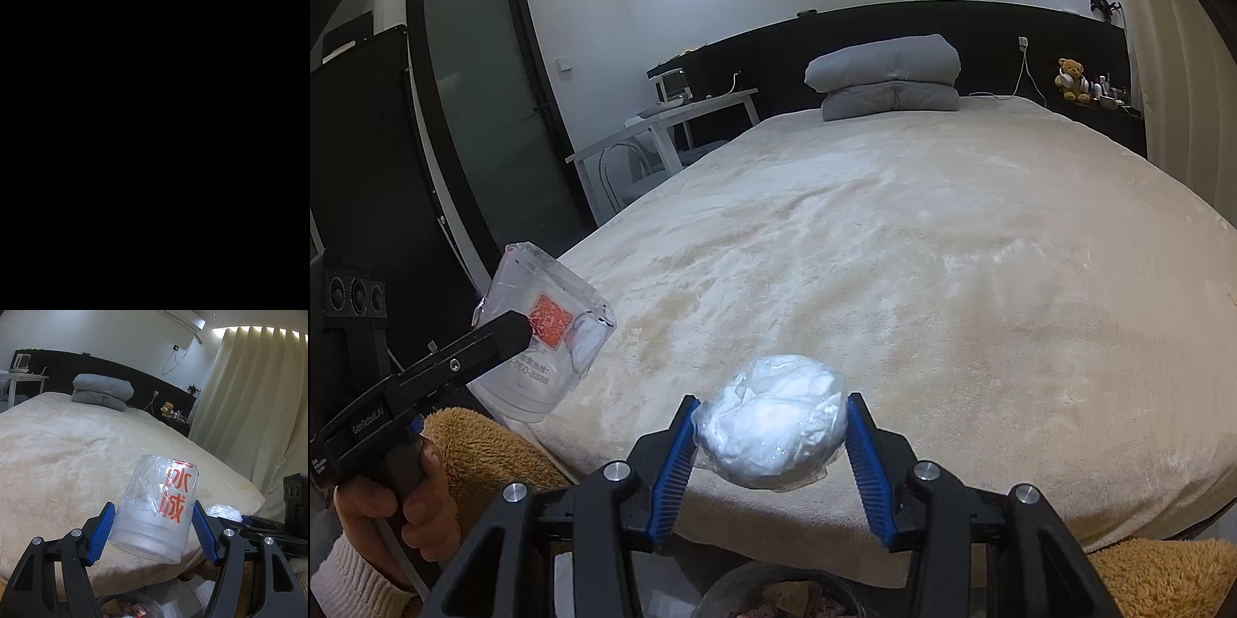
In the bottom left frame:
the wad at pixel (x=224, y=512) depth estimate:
7in
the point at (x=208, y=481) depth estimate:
22in
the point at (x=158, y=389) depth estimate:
80in
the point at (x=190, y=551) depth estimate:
11in
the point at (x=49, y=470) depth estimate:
11in
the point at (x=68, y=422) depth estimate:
24in
